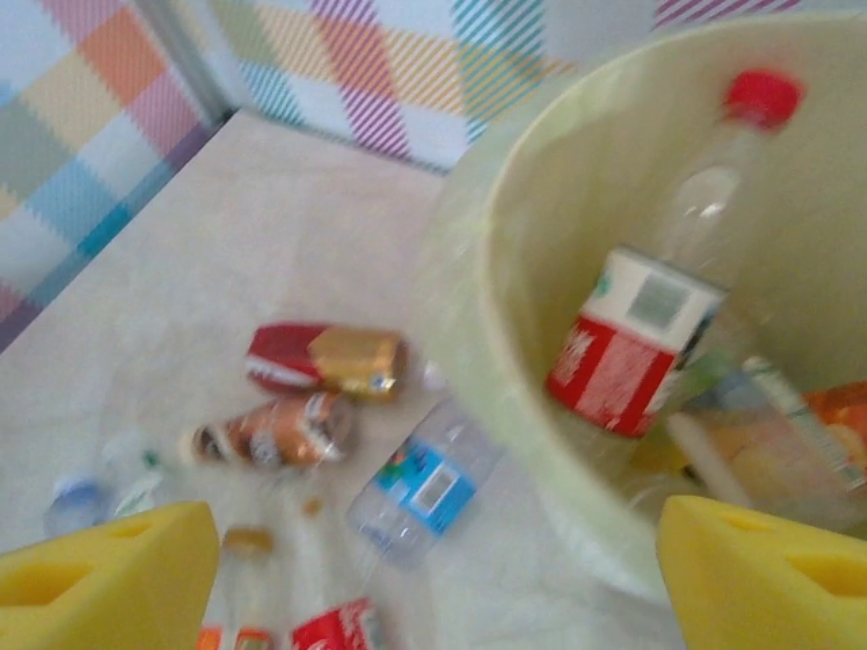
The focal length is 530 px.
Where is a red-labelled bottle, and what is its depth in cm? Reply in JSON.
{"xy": [638, 331], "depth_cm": 27.5}
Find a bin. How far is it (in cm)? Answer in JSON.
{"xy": [496, 256], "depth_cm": 21.6}
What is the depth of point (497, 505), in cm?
44.6
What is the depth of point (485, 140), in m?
0.238
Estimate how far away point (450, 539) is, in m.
0.440
